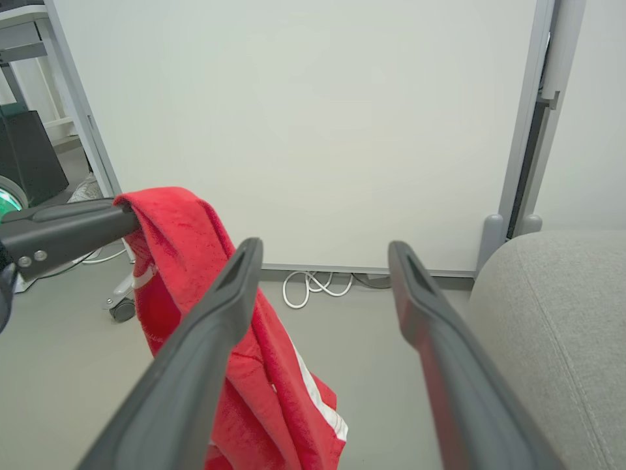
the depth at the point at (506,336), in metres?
0.352
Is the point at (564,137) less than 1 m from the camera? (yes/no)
Yes.
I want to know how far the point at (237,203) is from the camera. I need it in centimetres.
82.5
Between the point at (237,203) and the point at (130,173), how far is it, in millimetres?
295
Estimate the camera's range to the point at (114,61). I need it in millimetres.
703
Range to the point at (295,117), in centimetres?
68.2
